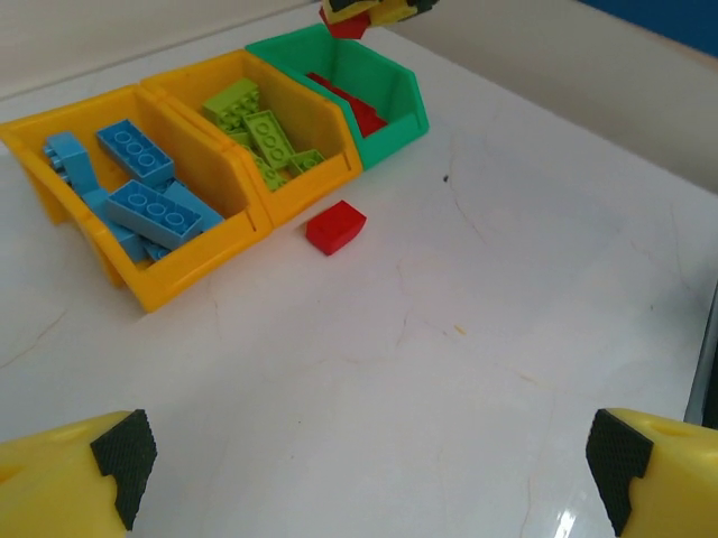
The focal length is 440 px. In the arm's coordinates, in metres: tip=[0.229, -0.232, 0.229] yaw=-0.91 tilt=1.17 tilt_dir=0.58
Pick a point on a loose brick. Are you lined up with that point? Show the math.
Loose brick: pixel (336, 226)
Spot straight below the gripper: below the picture
Error right in the picture ≈ 0.005 m
Error up in the picture ≈ 0.254 m
Picture right, in the arm's axes = (cos(yaw), sin(yaw)) = (cos(-0.91), sin(-0.91)) = (0.614, -0.790)
Picture up, in the arm's axes = (-sin(yaw), cos(yaw)) = (0.790, 0.614)
Move = error right × picture right + error up × picture up = 0.005 × (0.614, -0.790) + 0.254 × (0.790, 0.614) = (0.204, 0.152) m
New position = tip + move = (0.229, -0.232) + (0.204, 0.152) = (0.433, -0.080) m
Distance to move = √(0.204² + 0.152²) = 0.254 m
Lined up (within 0.02 m)? 0.254 ≥ 0.02, so no
